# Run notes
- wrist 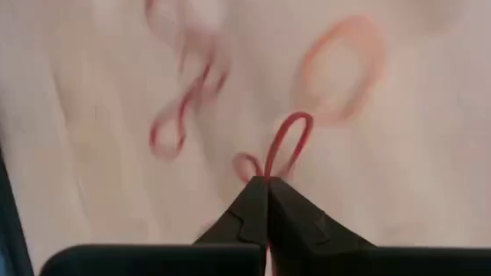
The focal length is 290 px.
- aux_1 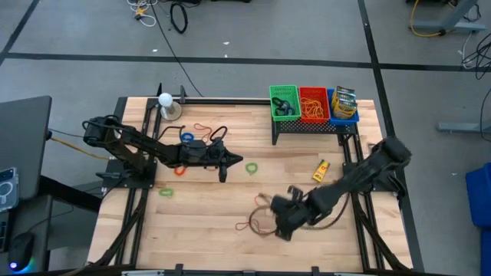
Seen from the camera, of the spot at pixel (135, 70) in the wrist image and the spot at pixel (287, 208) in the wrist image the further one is the spot at pixel (135, 70) in the wrist image.
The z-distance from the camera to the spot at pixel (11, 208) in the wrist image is 21 centimeters.
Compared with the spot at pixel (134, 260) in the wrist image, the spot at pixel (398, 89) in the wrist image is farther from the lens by 15 centimeters.
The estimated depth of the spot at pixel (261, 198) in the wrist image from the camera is 8 centimeters.
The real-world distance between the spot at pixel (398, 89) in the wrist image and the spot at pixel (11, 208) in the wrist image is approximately 29 centimeters.
